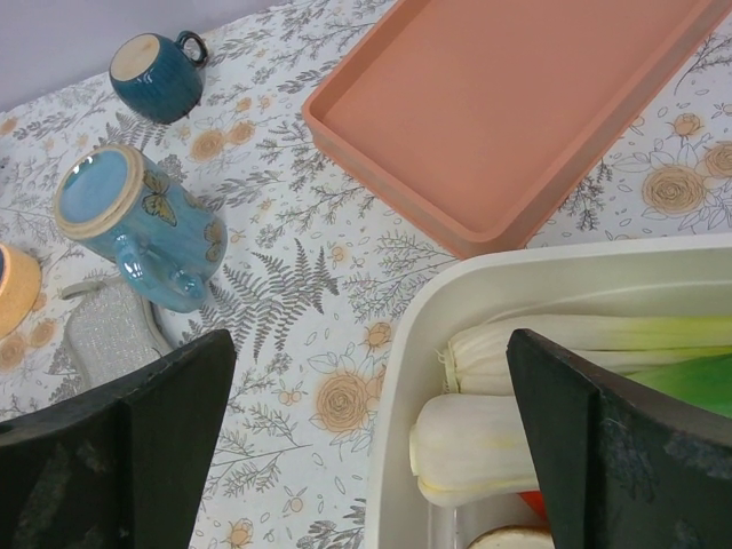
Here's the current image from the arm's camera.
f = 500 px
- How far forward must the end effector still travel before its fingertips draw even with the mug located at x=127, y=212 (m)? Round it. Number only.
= 0.18
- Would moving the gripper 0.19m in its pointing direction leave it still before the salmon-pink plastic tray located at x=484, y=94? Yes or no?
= Yes
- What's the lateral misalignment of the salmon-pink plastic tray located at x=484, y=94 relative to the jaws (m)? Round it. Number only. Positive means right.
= +0.09
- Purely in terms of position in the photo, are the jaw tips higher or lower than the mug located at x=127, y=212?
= Lower
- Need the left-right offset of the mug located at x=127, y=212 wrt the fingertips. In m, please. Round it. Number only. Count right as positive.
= -0.18
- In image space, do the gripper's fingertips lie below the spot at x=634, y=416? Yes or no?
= No
